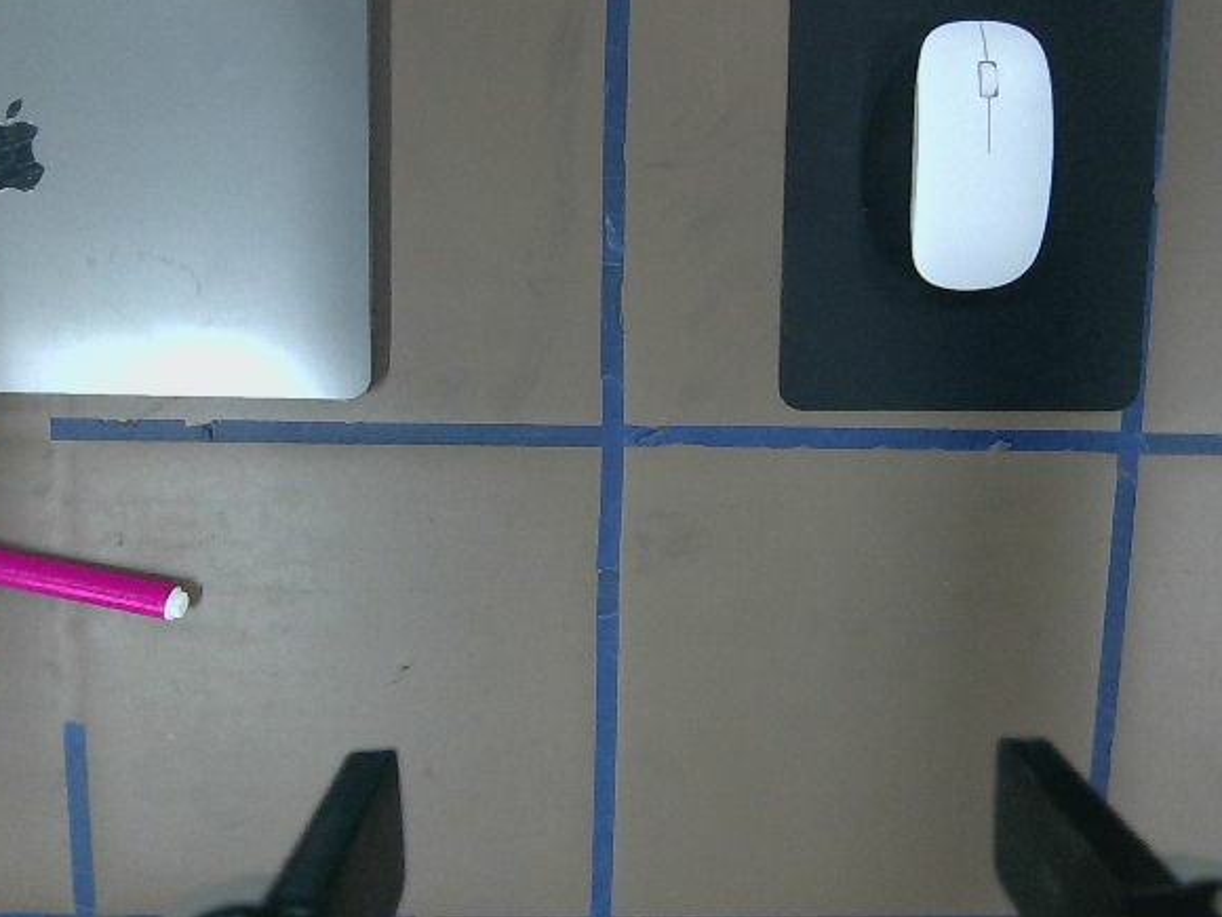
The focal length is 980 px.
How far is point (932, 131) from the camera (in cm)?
40.2
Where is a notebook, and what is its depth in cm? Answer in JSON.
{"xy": [152, 148], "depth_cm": 41.4}
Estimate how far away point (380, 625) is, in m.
0.452
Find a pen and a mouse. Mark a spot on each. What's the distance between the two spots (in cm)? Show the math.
Pen: pixel (68, 582), depth ≈ 43.6 cm
Mouse: pixel (982, 152), depth ≈ 40.2 cm
Gap in the image plane ≈ 43.5 cm
Depth gap = 43.6 − 40.2 = 3.4 cm
Total distance = √(gap in the image plane² + depth gap²) = √(43.5² + 3.4²) = 43.6 cm
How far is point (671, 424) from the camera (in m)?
0.442
